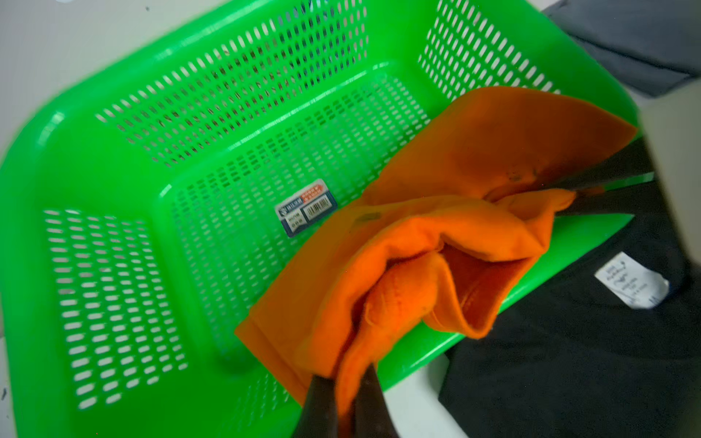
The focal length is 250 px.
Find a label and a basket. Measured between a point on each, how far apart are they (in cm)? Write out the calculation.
Label: at (310, 204), depth ≈ 23.5 cm
Basket: at (283, 95), depth ≈ 24.9 cm
Difference in the image plane ≈ 10.9 cm
Depth difference = 24.9 - 23.5 = 1.4 cm
Straight-line distance = √(difference in the image plane² + depth difference²) = √(10.9² + 1.4²) = 11.0 cm
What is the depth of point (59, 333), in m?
0.145
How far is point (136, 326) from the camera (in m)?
0.180
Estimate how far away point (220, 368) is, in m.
0.202
